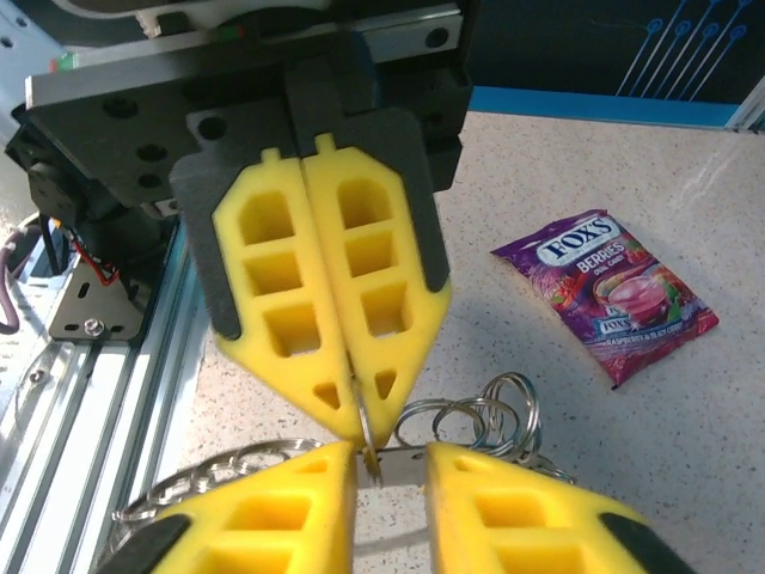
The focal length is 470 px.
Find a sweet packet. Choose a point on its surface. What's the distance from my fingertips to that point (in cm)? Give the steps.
Where the fingertips would meet: pixel (391, 465), depth ≈ 9.3 cm
Sweet packet: pixel (628, 307), depth ≈ 40.1 cm
Forward = object depth - fingertip depth = 40.1 - 9.3 = 30.8 cm
Right of the fingertips ≈ 20.9 cm
Down from the fingertips ≈ -2.1 cm
Distance = √(forward² + right² + down²) = √(30.8² + 20.9² + (-2.1)²) = 37.3 cm
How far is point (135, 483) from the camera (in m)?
0.316
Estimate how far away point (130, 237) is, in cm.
37.1
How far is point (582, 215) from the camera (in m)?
0.477
